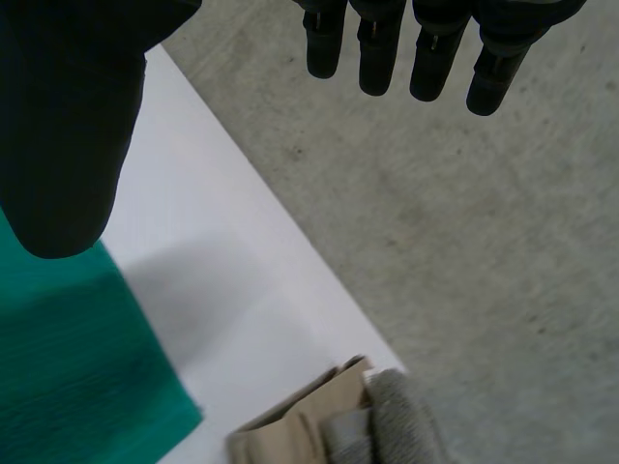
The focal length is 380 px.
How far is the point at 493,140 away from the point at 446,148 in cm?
6.1

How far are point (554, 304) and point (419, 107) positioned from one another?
0.34 meters

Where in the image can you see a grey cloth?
(401, 420)

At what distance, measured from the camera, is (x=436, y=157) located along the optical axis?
21.18 inches

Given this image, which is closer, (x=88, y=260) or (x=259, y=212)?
(x=88, y=260)

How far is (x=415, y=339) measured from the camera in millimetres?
612

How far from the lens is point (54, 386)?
21.5 cm

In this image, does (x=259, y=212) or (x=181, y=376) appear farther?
(x=259, y=212)

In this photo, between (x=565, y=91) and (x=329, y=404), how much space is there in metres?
0.47

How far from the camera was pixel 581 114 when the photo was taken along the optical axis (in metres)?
0.47

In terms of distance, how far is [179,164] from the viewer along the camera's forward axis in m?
0.45

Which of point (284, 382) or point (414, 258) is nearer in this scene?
point (284, 382)

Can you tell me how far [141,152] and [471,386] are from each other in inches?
23.13

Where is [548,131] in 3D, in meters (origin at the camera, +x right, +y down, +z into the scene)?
(0.314, -0.125, 0.488)

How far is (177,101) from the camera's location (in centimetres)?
54.1

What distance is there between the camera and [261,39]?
1.879 ft

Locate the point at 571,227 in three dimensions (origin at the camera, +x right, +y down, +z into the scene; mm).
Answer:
(357, -2, 508)

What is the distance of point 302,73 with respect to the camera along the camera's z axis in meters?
0.57

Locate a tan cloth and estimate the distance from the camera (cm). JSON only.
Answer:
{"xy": [295, 430], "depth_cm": 26.2}
